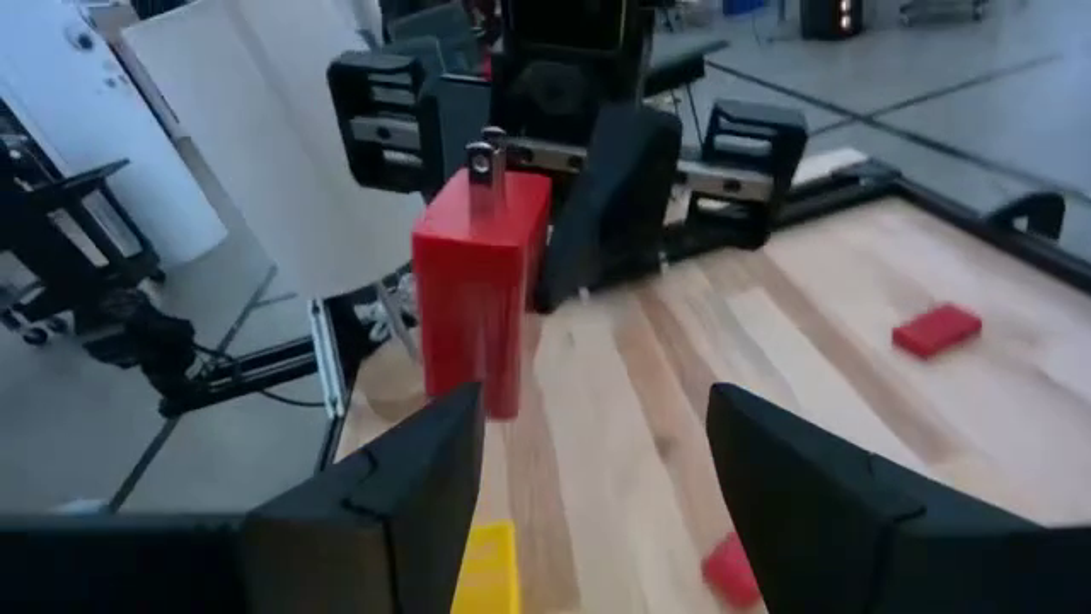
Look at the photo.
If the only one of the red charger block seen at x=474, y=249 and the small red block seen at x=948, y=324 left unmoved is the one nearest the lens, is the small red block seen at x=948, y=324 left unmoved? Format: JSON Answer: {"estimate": "no"}
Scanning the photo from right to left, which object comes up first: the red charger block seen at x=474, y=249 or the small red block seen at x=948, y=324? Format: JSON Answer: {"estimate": "the small red block"}
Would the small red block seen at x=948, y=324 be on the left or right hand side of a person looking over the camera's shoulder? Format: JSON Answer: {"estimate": "right"}
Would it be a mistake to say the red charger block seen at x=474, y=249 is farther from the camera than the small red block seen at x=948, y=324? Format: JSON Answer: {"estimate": "yes"}
